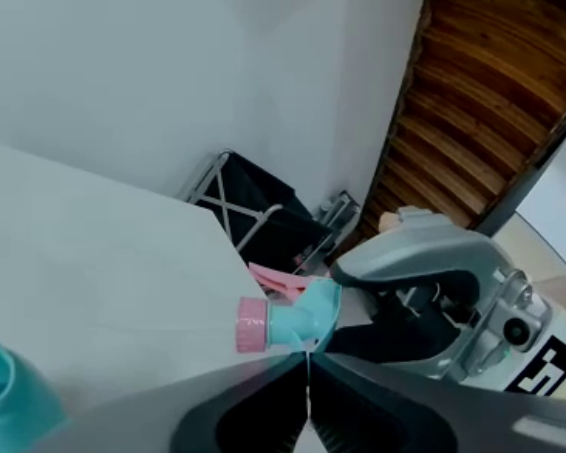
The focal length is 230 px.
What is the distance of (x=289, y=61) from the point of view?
42.62 inches

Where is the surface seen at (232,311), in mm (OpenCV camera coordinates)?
(-86, 142, 378)

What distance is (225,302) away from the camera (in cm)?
38.4

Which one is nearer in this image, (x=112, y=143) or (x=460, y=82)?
(x=112, y=143)

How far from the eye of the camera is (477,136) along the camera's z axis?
135.0cm

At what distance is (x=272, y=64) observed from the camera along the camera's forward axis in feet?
3.456

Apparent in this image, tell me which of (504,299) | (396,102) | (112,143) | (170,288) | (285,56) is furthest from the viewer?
(396,102)

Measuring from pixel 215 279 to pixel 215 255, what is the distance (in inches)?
2.80

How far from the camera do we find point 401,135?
6.790ft

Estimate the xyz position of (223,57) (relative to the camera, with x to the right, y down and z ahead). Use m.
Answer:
(-0.272, -0.741, 0.909)

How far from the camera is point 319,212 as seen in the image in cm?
240.0

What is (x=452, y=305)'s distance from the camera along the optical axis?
124 mm

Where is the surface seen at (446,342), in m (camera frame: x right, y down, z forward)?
(0.106, 0.076, 0.121)

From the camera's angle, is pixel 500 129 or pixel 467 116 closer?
pixel 500 129

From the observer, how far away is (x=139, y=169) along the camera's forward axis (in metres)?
1.052

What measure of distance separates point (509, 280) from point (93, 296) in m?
0.380

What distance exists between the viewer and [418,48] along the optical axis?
53.66 inches

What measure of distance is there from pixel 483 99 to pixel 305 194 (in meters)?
1.567

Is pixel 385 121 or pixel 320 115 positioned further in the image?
pixel 385 121

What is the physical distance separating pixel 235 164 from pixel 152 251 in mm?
938

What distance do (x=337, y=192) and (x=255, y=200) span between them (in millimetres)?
1459

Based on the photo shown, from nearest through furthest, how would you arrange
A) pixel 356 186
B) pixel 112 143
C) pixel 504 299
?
pixel 504 299 → pixel 112 143 → pixel 356 186

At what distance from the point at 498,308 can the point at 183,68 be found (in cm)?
116.9
